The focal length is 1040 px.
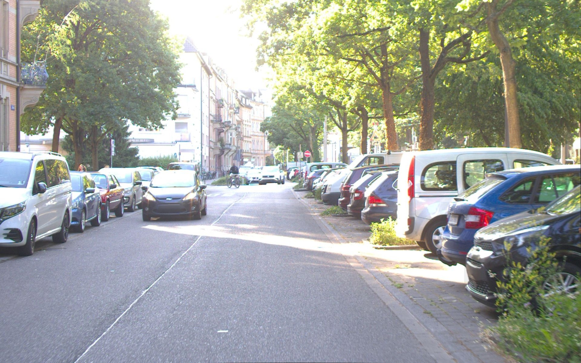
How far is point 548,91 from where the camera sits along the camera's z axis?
4672 cm

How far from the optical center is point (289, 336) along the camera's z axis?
30.7ft

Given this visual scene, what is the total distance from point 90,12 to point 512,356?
4699cm

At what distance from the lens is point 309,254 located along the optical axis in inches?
733

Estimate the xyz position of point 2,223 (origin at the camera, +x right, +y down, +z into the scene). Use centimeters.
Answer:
(-469, 75, 1702)

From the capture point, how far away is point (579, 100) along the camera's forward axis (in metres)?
47.2

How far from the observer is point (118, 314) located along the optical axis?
35.8 feet

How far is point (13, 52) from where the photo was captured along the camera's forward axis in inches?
1557

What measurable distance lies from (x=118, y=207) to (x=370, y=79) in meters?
17.0

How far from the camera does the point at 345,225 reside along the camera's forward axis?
27.3 metres

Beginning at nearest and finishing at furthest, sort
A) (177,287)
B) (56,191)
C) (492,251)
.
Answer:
(492,251)
(177,287)
(56,191)

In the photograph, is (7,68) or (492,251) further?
(7,68)

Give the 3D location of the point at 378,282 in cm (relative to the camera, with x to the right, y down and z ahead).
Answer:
(121, 141, 1397)

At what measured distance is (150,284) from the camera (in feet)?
44.9

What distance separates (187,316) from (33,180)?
9.37 m

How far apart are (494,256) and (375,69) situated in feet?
115

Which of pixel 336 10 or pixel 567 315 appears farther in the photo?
pixel 336 10

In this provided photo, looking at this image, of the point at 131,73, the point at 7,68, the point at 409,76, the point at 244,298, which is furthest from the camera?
the point at 131,73

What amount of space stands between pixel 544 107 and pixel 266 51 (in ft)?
40.9

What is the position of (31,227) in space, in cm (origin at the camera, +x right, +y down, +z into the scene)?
(-457, 87, 1845)

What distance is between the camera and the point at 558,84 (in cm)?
4677

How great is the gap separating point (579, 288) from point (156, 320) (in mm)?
4094

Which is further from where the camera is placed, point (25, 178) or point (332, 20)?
point (332, 20)
